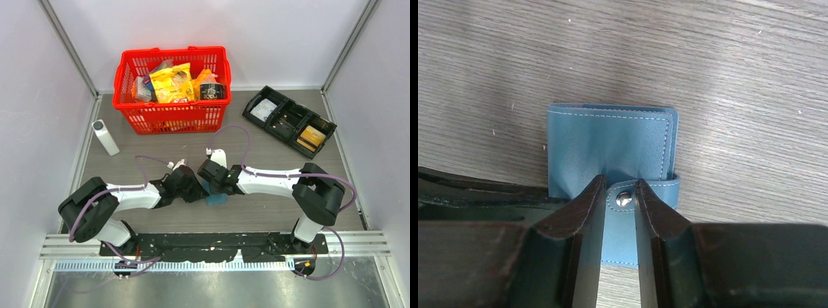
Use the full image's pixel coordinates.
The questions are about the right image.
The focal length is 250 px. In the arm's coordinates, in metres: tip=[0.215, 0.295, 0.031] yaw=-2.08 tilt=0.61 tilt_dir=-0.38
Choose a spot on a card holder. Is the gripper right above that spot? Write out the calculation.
Card holder: at (610, 144)
Where the gripper would land: (619, 182)
Error right in the picture ≈ -0.005 m
Error up in the picture ≈ 0.023 m
Picture right, in the arm's axes = (cos(yaw), sin(yaw)) = (cos(-2.08), sin(-2.08)) = (-0.487, -0.873)
Picture up, in the arm's axes = (-sin(yaw), cos(yaw)) = (0.873, -0.487)
Move = error right * picture right + error up * picture up = -0.005 * (-0.487, -0.873) + 0.023 * (0.873, -0.487) = (0.023, -0.007) m
Goal = tip + move = (0.215, 0.295) + (0.023, -0.007) = (0.238, 0.288) m
Distance to move = sqrt(0.023^2 + (-0.007)^2) = 0.024 m
Lined up (within 0.02 m)? 0.024 >= 0.02, so no
